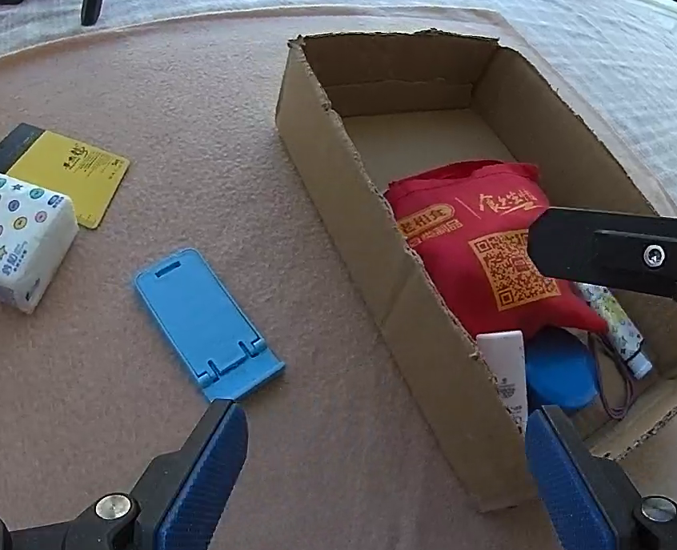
Between the surface at (586, 479) and the surface at (115, 158), the one more in the foreground is the surface at (586, 479).
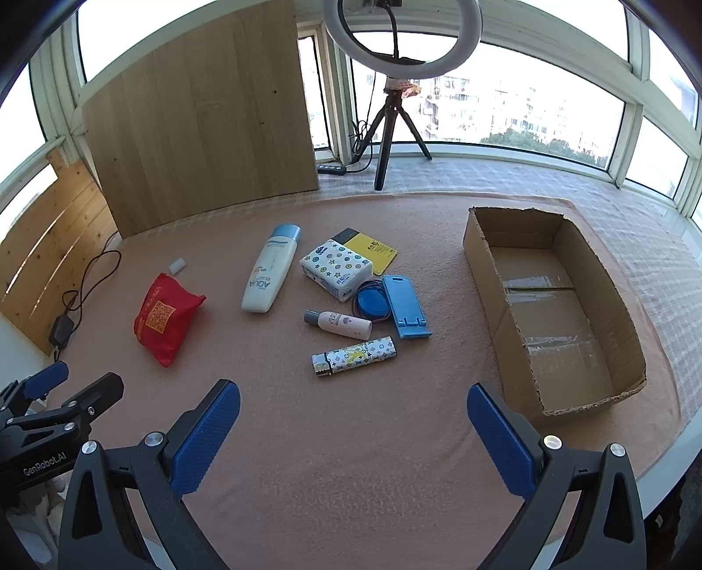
Between the surface at (302, 80) and the surface at (424, 454), the one more in the foreground is the surface at (424, 454).
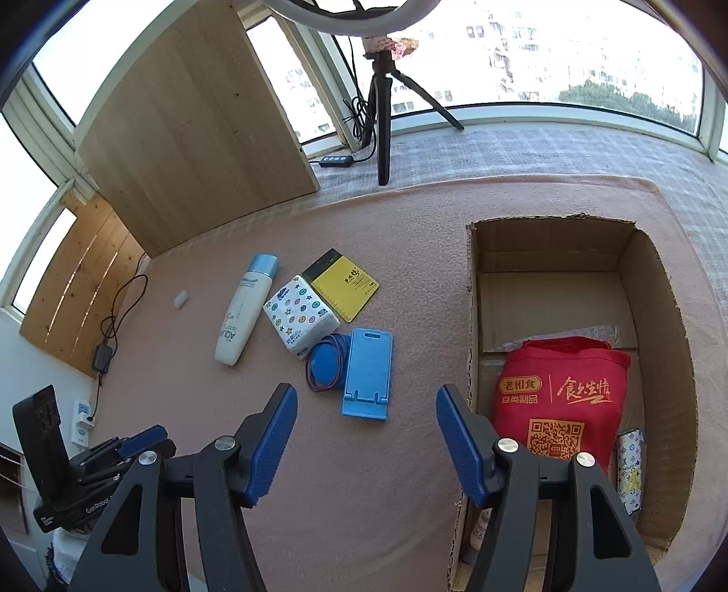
Between the surface at (128, 279) and the surface at (220, 237), the one more in the foreground is the surface at (220, 237).
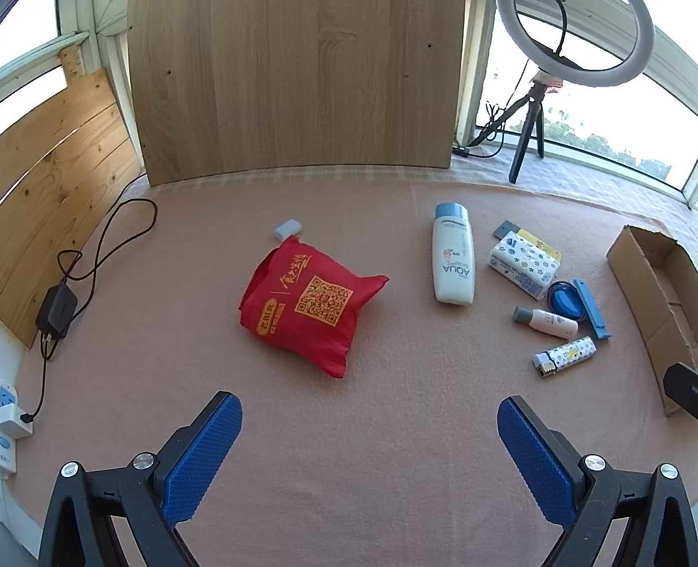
Between the surface at (181, 345) and the surface at (531, 110), the one more in the foreground is the surface at (181, 345).
